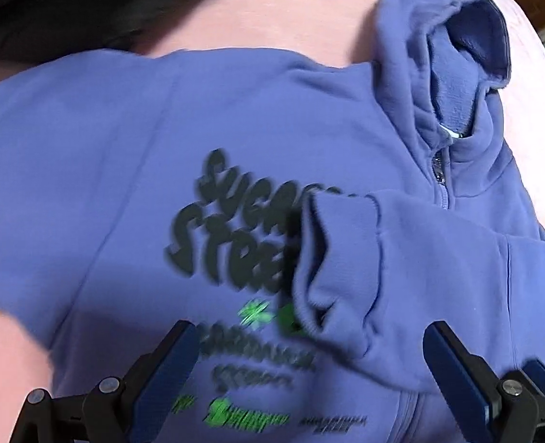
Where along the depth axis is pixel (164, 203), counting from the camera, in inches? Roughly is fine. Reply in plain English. Pixel (164, 203) appears at a camera distance of 6in.
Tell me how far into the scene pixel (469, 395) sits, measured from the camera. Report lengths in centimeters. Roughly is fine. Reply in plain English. Pixel (469, 395) sits 6cm from the camera.
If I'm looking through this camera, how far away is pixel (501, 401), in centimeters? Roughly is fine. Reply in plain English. Pixel (501, 401) is at a depth of 5cm.
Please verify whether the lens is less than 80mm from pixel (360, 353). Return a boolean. false
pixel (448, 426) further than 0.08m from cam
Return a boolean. true
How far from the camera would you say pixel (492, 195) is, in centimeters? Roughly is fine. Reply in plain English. The camera is separated from pixel (492, 195) by 23cm.
